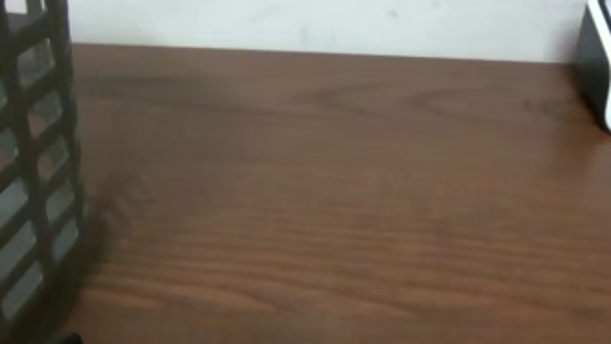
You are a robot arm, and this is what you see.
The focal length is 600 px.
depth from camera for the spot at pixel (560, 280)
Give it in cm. I'd estimate 33.3 cm.
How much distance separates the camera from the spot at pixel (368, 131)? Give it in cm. Somewhere near 47.5 cm.
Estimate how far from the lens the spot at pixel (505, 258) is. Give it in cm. About 34.9 cm.
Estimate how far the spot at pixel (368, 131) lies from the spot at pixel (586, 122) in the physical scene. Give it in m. I get 0.186 m.
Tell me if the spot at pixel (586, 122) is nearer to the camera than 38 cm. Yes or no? no
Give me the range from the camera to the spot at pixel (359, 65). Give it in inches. I'd estimate 22.8 in.
